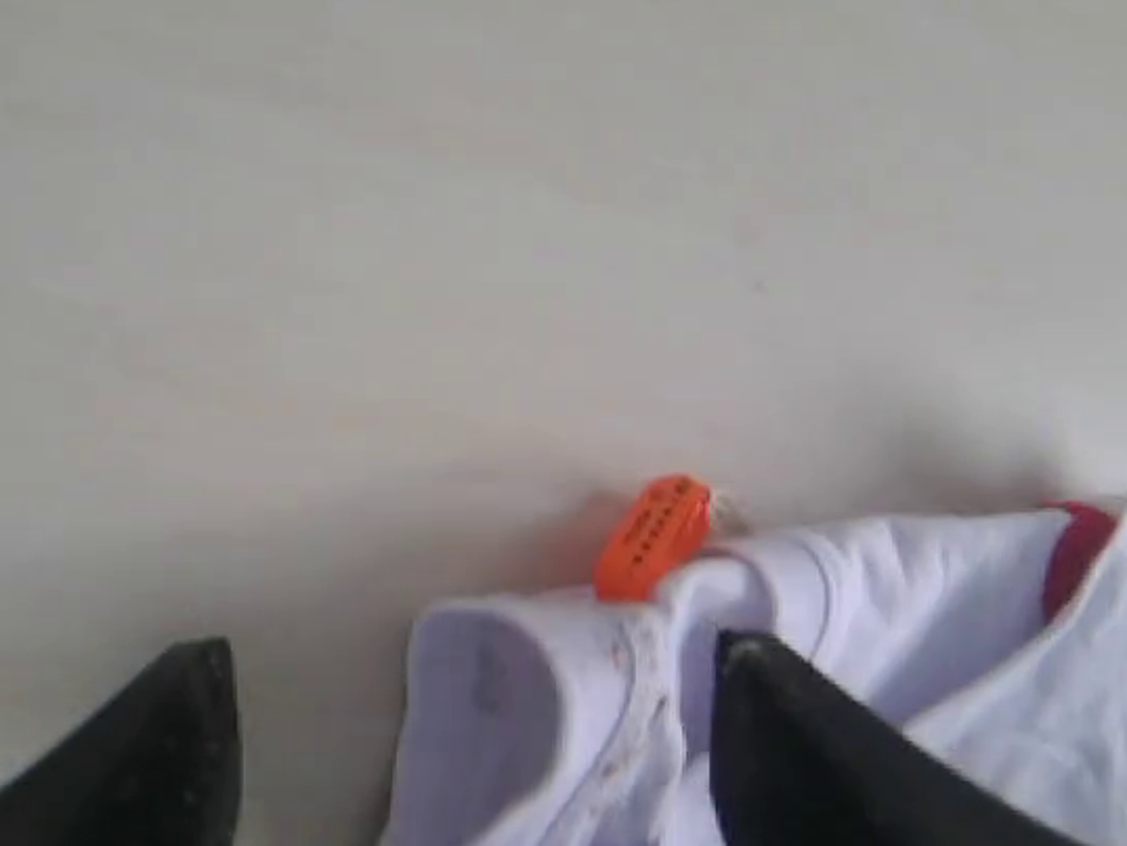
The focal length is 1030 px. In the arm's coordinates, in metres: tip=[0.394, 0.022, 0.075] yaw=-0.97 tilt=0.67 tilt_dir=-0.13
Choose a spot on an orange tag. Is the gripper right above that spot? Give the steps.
Orange tag: pixel (653, 538)
Going straight down, the gripper lands at: (240, 650)
Gap right in the picture ≈ 0.082 m
Gap up in the picture ≈ 0.022 m
Picture right, in the arm's axes = (cos(yaw), sin(yaw)) = (cos(-0.97), sin(-0.97)) = (0.565, -0.825)
Picture up, in the arm's axes = (-sin(yaw), cos(yaw)) = (0.825, 0.565)
Move = gap right * picture right + gap up * picture up = 0.082 * (0.565, -0.825) + 0.022 * (0.825, 0.565) = (0.064, -0.055) m
Target = tip + move = (0.394, 0.022) + (0.064, -0.055) = (0.458, -0.033) m
Distance to move = sqrt(0.064^2 + (-0.055)^2) = 0.084 m
Lined up (within 0.02 m)? 0.084 >= 0.02, so no
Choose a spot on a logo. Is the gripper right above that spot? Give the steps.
Logo: pixel (1079, 557)
Going straight down, the gripper lands at: (240, 650)
Gap right in the picture ≈ 0.226 m
Gap up in the picture ≈ 0.018 m
Picture right, in the arm's axes = (cos(yaw), sin(yaw)) = (cos(-0.97), sin(-0.97)) = (0.565, -0.825)
Picture up, in the arm's axes = (-sin(yaw), cos(yaw)) = (0.825, 0.565)
Move = gap right * picture right + gap up * picture up = 0.226 * (0.565, -0.825) + 0.018 * (0.825, 0.565) = (0.143, -0.176) m
Target = tip + move = (0.394, 0.022) + (0.143, -0.176) = (0.537, -0.154) m
Distance to move = sqrt(0.143^2 + (-0.176)^2) = 0.227 m
Lined up (within 0.02 m)? 0.227 >= 0.02, so no
